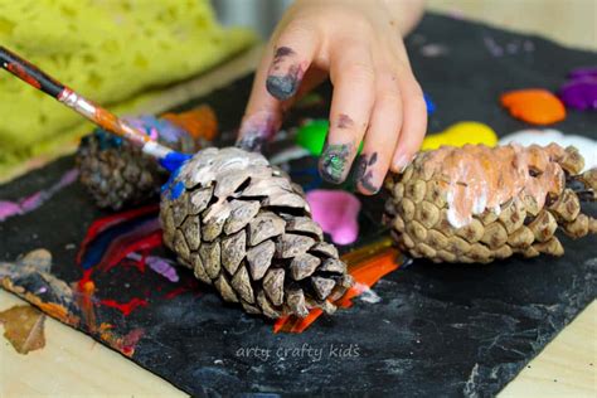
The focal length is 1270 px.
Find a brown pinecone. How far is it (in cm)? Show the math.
Pixel: (251, 236)
Opposite edges: (178, 173), (331, 306)
Size in pixels = √((331 - 178)² + (306 - 173)²) = 203 px
Real size ≈ 7.1 cm
Depth = focal length × real size / size in pixels = 1270 × 7.1 / 203 = 44.4 cm
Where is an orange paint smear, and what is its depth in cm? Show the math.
Pixel: (493, 176)
Opposite edges: (423, 174), (563, 171)
Size in pixels = √((563 - 423)² + (174 - 171)²) = 140 px
Real size ≈ 5.0 cm
Depth = focal length × real size / size in pixels = 1270 × 5.0 / 140 = 45.4 cm
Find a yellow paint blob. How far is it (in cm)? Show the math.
Pixel: (461, 136)
Opposite edges: (423, 140), (494, 131)
Size in pixels = √((494 - 423)² + (140 - 131)²) = 72 px
Real size ≈ 3.0 cm
Depth = focal length × real size / size in pixels = 1270 × 3.0 / 72 = 52.9 cm
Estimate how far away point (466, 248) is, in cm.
46.0
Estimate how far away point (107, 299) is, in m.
0.468
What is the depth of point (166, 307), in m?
0.462
